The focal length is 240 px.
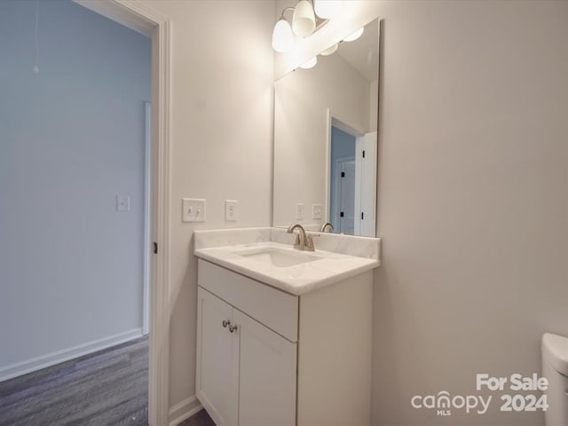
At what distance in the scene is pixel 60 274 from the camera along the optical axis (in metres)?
1.63

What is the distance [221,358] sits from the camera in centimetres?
103

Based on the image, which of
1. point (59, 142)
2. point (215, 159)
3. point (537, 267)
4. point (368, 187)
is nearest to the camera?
point (537, 267)

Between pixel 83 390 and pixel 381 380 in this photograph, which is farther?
pixel 83 390

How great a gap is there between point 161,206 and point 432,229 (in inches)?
45.5

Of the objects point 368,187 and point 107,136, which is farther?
point 107,136

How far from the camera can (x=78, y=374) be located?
4.93 feet

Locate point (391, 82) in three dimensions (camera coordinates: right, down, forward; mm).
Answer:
(457, -554, 1011)

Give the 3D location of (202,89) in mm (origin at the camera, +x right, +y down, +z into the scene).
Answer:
(-422, -643, 1239)

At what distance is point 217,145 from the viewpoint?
1.30 m

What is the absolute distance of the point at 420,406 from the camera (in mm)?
926

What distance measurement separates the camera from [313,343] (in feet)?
2.43

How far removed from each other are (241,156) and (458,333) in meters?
1.28

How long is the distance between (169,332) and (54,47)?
199 cm

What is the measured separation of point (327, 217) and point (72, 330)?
6.36ft

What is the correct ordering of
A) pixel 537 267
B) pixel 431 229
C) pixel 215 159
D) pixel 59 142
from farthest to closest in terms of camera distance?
pixel 59 142 → pixel 215 159 → pixel 431 229 → pixel 537 267

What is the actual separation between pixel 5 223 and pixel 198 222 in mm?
1252

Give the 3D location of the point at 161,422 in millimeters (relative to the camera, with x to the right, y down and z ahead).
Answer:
(-569, 975, 1113)

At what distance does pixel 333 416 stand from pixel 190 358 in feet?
2.50

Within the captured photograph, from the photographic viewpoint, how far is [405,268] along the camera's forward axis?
975mm

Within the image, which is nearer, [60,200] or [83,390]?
[83,390]

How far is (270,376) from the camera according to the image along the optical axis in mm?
790

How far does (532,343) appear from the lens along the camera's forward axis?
717 mm
